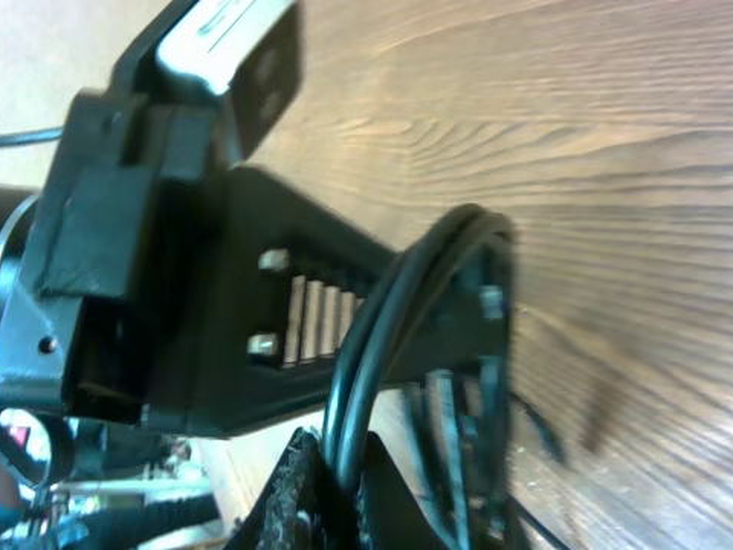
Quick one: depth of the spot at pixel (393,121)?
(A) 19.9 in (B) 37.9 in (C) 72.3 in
(A)
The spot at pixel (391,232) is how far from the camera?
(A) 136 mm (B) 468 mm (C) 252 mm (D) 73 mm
(B)
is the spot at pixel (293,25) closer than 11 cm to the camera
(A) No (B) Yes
(A)
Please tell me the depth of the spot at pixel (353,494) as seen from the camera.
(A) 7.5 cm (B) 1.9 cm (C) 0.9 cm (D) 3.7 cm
(A)
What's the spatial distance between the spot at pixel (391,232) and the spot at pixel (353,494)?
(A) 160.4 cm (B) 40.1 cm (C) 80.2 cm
(B)
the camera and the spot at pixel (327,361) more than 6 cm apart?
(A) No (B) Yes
(B)
